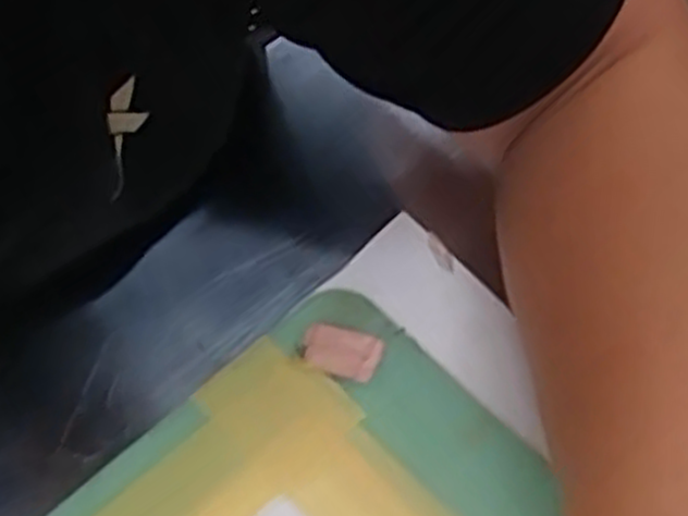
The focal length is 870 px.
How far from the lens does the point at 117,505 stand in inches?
13.13

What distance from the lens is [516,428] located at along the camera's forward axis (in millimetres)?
348

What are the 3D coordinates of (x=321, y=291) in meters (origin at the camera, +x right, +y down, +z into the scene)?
(-0.009, 0.014, 0.373)

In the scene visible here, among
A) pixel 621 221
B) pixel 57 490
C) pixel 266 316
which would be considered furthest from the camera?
pixel 266 316

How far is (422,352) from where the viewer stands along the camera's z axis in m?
0.362

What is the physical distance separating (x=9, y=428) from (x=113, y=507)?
2.14 inches

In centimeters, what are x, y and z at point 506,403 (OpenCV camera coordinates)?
(6.6, 5.9, 35.3)

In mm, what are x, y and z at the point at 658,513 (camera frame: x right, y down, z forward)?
(92, 75, 254)

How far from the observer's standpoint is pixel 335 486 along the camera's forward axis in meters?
0.333

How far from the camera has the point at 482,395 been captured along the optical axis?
0.355 m

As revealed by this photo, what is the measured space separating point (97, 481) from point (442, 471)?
0.133 meters

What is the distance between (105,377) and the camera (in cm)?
35.8

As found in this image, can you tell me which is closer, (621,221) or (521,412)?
(621,221)

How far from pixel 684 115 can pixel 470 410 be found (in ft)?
0.457

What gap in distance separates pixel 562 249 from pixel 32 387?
0.710ft

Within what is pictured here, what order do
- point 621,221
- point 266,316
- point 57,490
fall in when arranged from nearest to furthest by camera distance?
point 621,221 → point 57,490 → point 266,316

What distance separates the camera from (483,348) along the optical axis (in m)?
0.364

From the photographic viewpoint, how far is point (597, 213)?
0.312m

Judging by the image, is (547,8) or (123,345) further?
(123,345)

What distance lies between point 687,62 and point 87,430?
265 millimetres

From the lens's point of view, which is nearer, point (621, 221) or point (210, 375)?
point (621, 221)

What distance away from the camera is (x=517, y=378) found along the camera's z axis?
35.6 cm
